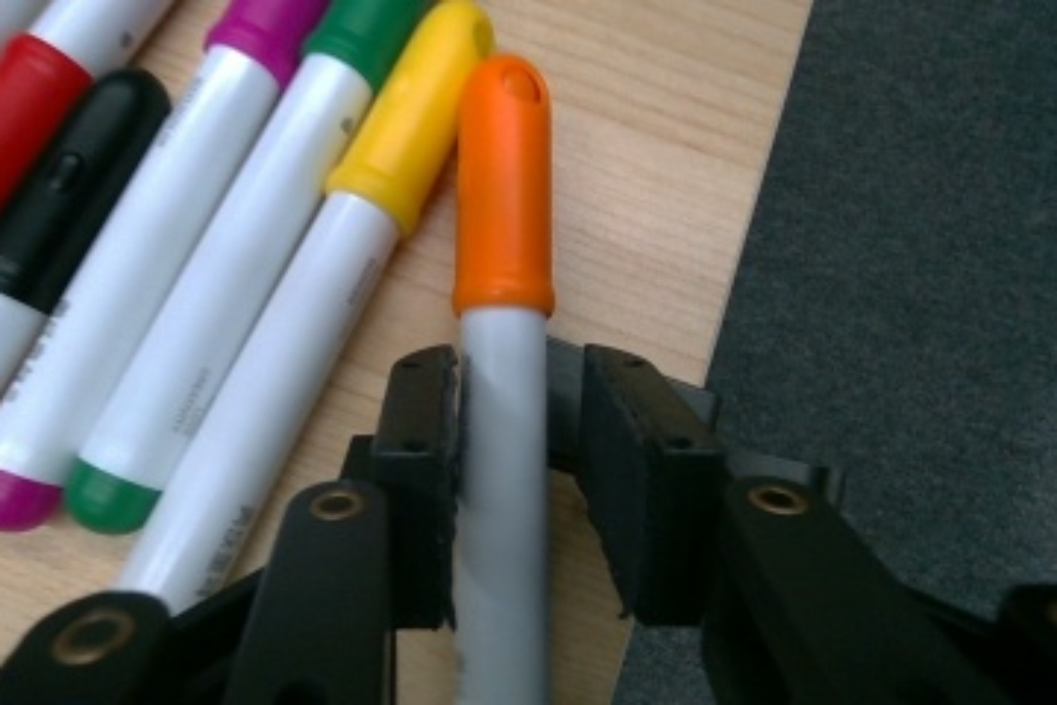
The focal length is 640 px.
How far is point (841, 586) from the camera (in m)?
0.05
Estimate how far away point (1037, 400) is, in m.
0.81
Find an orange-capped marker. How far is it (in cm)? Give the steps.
Location: (503, 292)
Endpoints: (465, 378), (544, 378)
Span in pixels = 544 - 465 = 79 px
Actual span ≈ 1.1 cm
Depth = focal length × actual span / span in pixels = 640 × 1.1 / 79 = 8.9 cm
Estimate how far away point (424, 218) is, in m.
0.13
